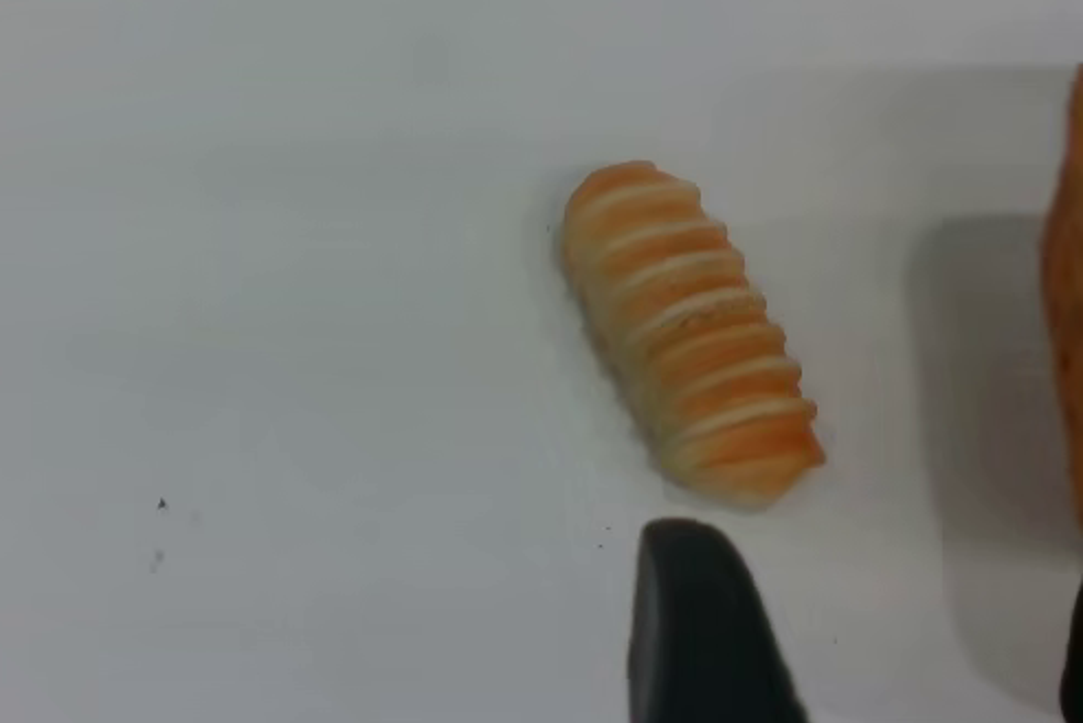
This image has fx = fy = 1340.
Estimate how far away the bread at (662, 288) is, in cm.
52.4
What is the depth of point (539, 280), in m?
0.555
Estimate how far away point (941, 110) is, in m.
0.601
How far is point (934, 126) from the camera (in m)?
0.597
